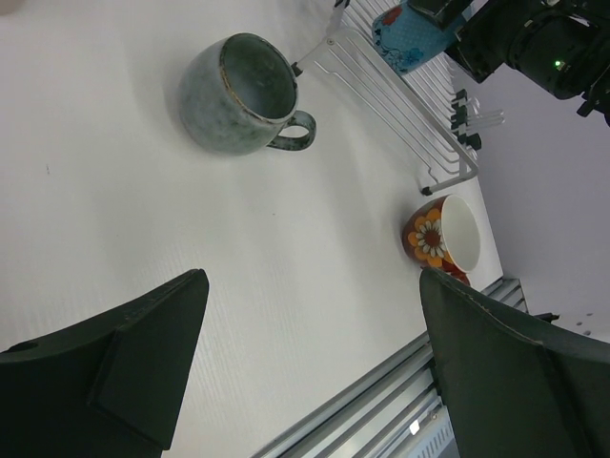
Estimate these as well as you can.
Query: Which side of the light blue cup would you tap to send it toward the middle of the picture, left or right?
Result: right
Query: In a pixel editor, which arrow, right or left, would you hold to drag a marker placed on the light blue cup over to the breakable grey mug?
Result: left
